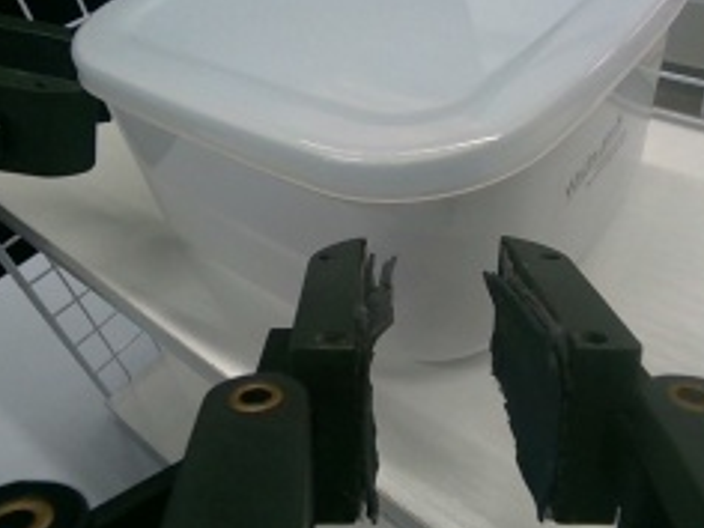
(1) Which of the spot at pixel x=535, y=4 and the spot at pixel x=371, y=1 is at the greater distance from the camera?
Solution: The spot at pixel x=371, y=1, it's more distant.
(2) Depth check: is the spot at pixel x=204, y=440 in front of the spot at pixel x=79, y=213 from the camera's point of view?
Solution: Yes.
(3) Need to know how much deeper the spot at pixel x=102, y=246 is than the spot at pixel x=222, y=46.
Solution: Just about 5.4 cm.
(4) what is distance of the spot at pixel x=31, y=526 to the camera
Solution: I'd estimate 5.6 cm.
